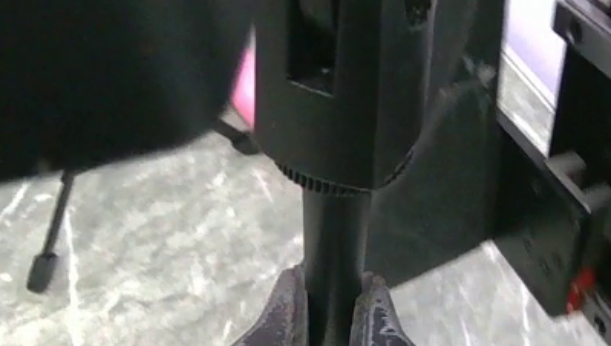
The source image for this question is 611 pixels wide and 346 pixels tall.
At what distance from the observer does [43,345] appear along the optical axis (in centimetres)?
36.0

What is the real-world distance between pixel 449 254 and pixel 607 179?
65 mm

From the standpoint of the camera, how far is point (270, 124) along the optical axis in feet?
0.33

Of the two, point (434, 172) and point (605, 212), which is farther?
point (434, 172)

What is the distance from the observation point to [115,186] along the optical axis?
0.42 m

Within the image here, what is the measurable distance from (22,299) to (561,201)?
0.30 meters

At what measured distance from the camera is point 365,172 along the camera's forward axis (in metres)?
0.10

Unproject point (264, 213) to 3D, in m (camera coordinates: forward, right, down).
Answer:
(0.438, -0.026, 0.027)

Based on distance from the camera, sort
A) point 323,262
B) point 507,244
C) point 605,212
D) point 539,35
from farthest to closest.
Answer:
1. point 539,35
2. point 507,244
3. point 605,212
4. point 323,262

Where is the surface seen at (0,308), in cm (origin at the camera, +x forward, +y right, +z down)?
(36.7, -16.2, 7.3)

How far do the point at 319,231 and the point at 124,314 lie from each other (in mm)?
295

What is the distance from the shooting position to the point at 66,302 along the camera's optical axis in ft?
1.23

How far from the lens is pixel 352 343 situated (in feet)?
0.33

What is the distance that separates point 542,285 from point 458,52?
7.8 cm

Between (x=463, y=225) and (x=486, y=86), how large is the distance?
2.11 inches

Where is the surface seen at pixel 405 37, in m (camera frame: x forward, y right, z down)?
(0.090, 0.014, -0.018)

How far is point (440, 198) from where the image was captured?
0.20 meters

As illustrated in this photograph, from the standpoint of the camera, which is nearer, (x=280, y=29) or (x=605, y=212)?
(x=280, y=29)

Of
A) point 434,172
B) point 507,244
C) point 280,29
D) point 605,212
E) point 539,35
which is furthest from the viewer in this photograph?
point 539,35

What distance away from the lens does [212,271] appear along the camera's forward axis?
0.41 metres

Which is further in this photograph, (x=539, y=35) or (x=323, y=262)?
(x=539, y=35)

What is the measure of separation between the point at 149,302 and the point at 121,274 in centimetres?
2.3

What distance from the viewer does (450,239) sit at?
21.6 centimetres
